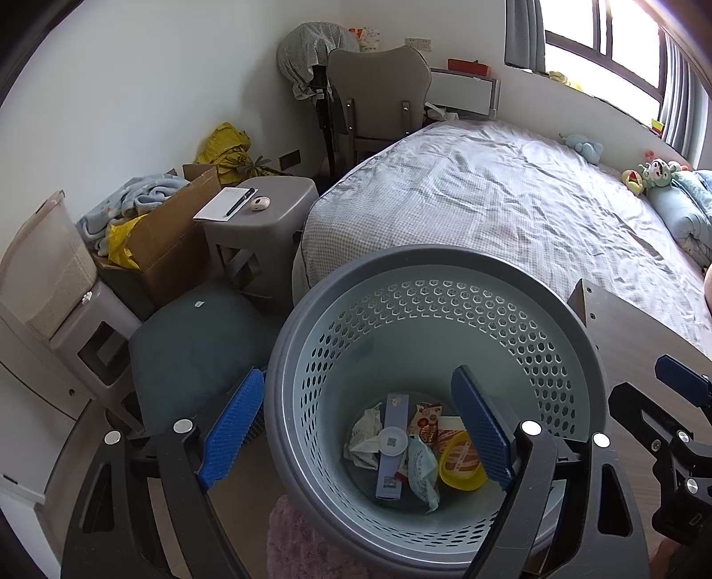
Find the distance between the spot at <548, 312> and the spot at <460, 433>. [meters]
0.160
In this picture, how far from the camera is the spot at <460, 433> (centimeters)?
26.7
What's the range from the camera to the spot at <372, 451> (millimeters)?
308
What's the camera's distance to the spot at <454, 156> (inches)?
27.7
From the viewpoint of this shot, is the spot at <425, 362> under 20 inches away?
Yes.
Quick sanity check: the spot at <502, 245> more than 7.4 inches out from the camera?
Yes.
